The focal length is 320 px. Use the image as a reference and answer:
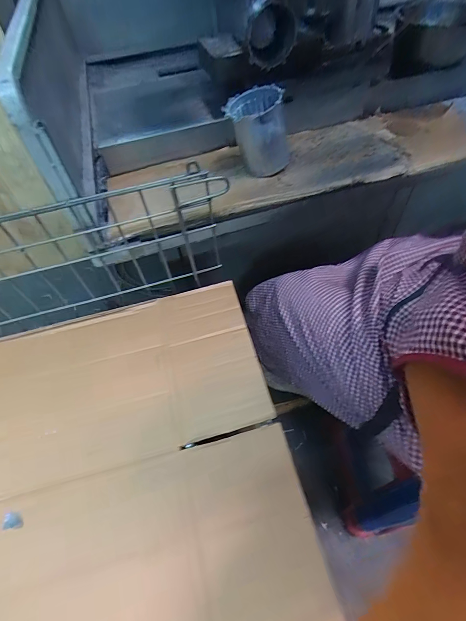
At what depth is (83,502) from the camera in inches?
18.06

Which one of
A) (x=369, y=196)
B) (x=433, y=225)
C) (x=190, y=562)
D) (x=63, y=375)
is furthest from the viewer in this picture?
(x=433, y=225)

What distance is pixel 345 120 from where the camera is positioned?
0.659 m

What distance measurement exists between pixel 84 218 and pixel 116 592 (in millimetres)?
507

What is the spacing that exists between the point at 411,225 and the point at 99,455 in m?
0.959

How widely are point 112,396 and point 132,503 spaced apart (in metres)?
0.164

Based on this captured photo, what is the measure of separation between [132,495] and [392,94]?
0.866 metres

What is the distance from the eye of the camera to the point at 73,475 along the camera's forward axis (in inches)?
18.66

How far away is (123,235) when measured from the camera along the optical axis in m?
0.534

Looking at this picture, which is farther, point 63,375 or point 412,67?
point 412,67

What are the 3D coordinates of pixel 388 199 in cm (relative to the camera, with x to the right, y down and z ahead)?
(40.1, -28.5, 82.0)

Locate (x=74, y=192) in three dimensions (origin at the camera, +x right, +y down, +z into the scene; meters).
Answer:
(-0.229, -0.171, 0.460)

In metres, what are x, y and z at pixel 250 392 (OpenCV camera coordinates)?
(0.028, 0.134, 0.521)

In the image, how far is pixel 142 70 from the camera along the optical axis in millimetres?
994

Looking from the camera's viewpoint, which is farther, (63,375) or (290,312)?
(290,312)

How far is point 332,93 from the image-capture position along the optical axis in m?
0.603

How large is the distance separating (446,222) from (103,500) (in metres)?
1.092

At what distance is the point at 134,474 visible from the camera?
468 millimetres

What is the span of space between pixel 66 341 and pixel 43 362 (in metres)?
0.052

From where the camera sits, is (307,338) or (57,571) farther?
(307,338)

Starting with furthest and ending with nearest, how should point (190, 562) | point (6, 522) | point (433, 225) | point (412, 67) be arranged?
point (433, 225) → point (412, 67) → point (6, 522) → point (190, 562)

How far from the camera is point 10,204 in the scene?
1.389 metres

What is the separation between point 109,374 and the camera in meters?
0.552
